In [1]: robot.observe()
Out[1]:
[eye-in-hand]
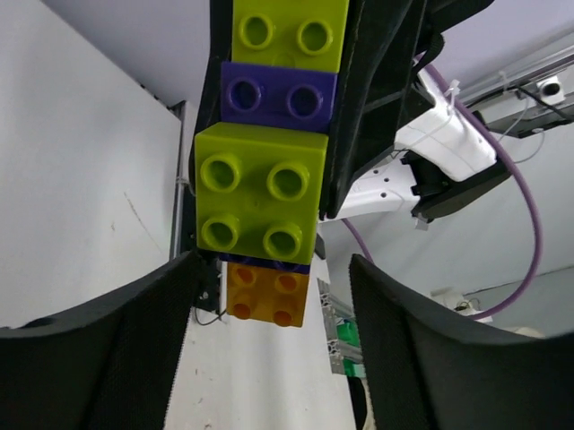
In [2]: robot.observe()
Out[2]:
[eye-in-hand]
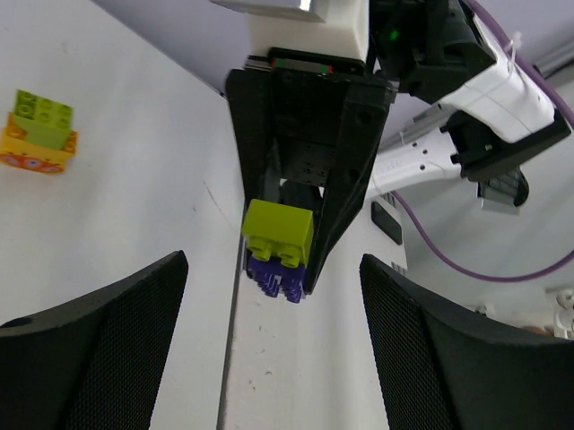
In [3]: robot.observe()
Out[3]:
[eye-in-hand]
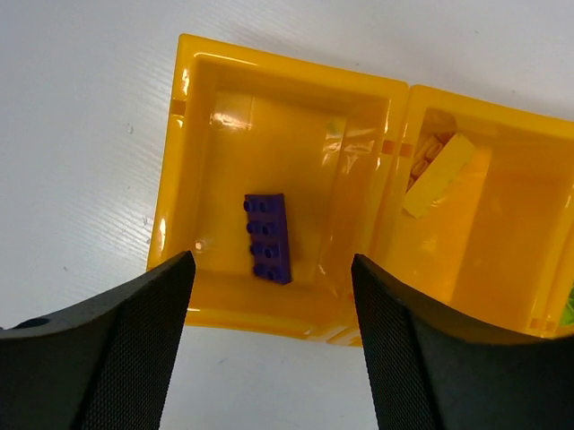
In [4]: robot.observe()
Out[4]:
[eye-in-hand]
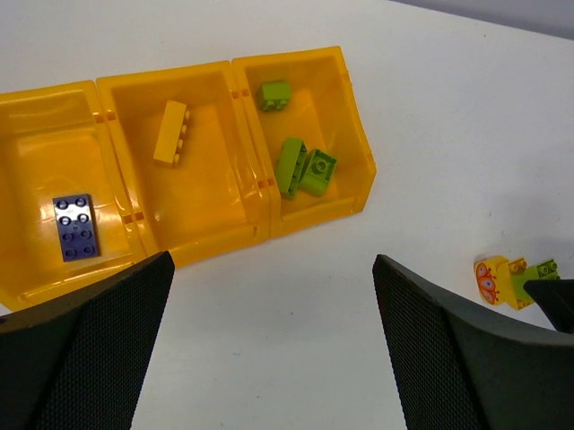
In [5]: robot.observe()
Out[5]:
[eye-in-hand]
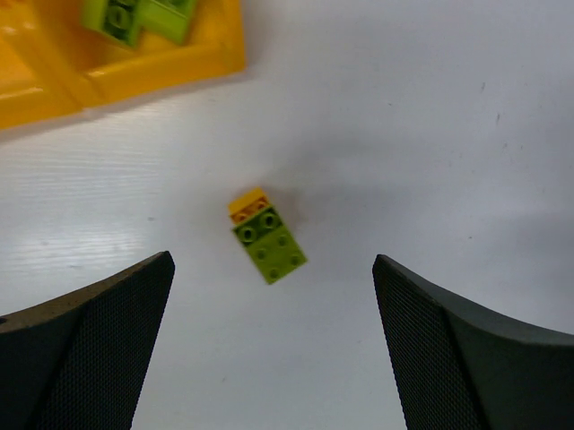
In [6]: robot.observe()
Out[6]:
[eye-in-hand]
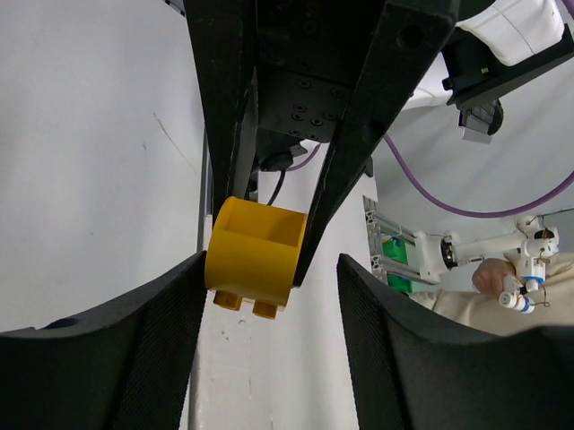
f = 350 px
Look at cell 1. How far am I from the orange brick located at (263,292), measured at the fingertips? Roughly 31 mm.
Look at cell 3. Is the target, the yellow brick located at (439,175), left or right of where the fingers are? Right!
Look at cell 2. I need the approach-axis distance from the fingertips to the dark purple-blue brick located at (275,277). Looks like 21 mm.
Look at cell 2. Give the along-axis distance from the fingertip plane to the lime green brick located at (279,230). About 23 mm, forward only.
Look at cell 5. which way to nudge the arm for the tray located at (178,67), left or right Should be left.
